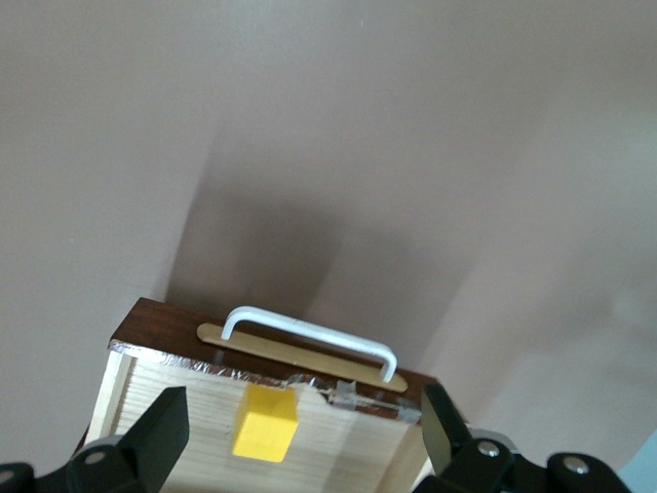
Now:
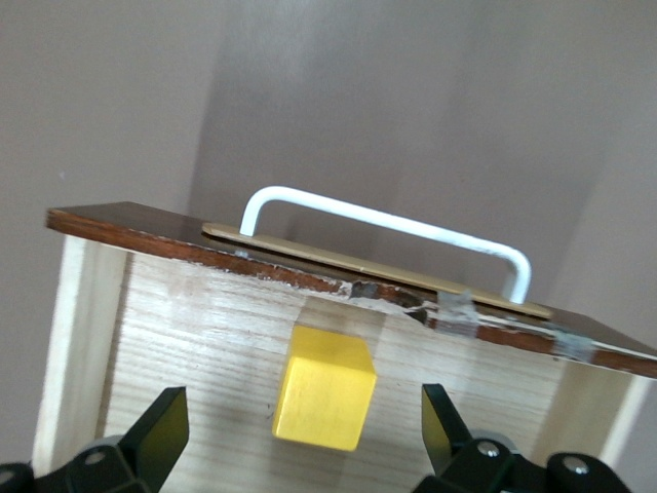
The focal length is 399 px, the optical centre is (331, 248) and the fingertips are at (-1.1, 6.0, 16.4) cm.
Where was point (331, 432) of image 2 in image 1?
[267, 453]
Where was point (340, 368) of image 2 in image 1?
[275, 418]
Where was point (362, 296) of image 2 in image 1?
[293, 382]
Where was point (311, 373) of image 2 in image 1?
[258, 421]
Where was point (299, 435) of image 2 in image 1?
[248, 454]
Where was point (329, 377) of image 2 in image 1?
[268, 423]
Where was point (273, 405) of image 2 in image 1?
[230, 427]
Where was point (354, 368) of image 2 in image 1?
[284, 418]
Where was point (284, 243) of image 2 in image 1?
[249, 345]
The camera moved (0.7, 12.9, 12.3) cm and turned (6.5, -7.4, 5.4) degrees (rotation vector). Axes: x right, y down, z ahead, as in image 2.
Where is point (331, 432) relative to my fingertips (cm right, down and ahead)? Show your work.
In image 1: (267, 453)
Lens distortion: small
With the camera's turn undone = (267, 453) rotated by (-6.5, 7.4, -5.4) degrees = (339, 515)
Parallax in y = 515 - 432 = 83 px
Pixels from centre = 515 - 248 = 267 px
Depth = (focal length * move down - pixels from centre * move ahead) / parallax = (399 * 12.9 - 267 * 12.3) / 83 = (5147.1 - 3284.1) / 83 = 1863 / 83 = 22.4 cm
Right of the camera = (x - centre x) * depth / focal length = (331 - 331) * 22.4 / 399 = 0.0 cm
Down from the camera = (y - centre y) * depth / focal length = (432 - 248) * 22.4 / 399 = 10.3 cm
Offset = (right, down, depth) - fingertips = (0.0, 10.3, 22.4) - (-1.1, 6.0, 16.4) = (1.1, 4.3, 6.0) cm
Would closing now pinch that exact spot? no
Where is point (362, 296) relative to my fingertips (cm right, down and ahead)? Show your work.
In image 1: (293, 382)
Lens distortion: small
With the camera's turn undone = (293, 382) rotated by (-6.5, 7.4, -5.4) degrees = (360, 435)
Parallax in y = 435 - 296 = 139 px
Pixels from centre = 435 - 248 = 187 px
Depth = (focal length * move down - pixels from centre * move ahead) / parallax = (399 * 12.9 - 187 * 12.3) / 139 = (5147.1 - 2300.1) / 139 = 2847 / 139 = 20.5 cm
Right of the camera = (x - centre x) * depth / focal length = (362 - 331) * 20.5 / 399 = 1.6 cm
Down from the camera = (y - centre y) * depth / focal length = (296 - 248) * 20.5 / 399 = 2.5 cm
Offset = (right, down, depth) - fingertips = (1.6, 2.5, 20.5) - (-1.1, 6.0, 16.4) = (2.7, -3.5, 4.1) cm
Would closing now pinch that exact spot? no
